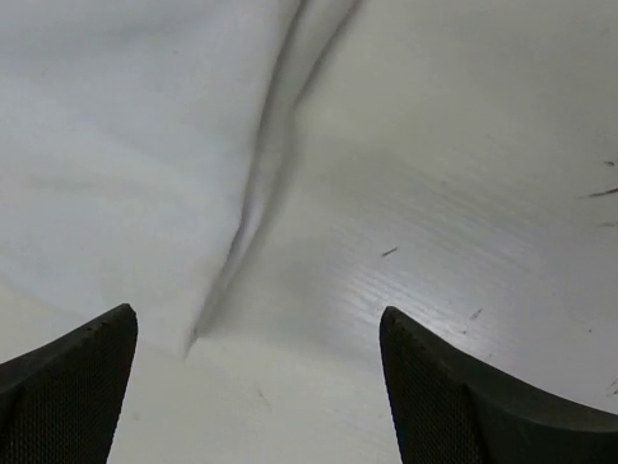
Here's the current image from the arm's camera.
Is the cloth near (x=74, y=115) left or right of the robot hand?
left

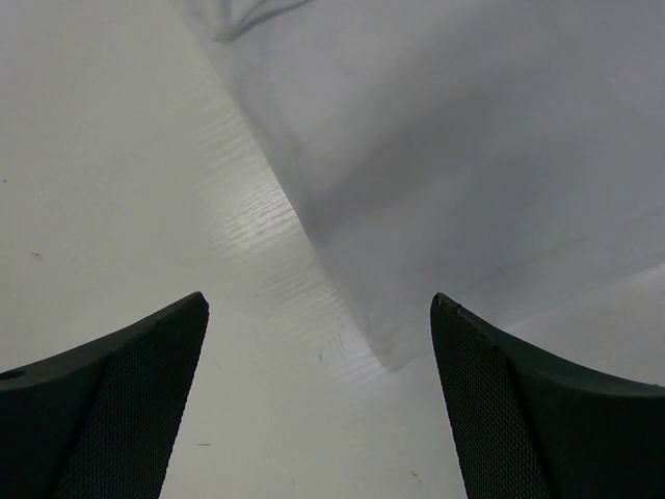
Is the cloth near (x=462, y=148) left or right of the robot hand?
right

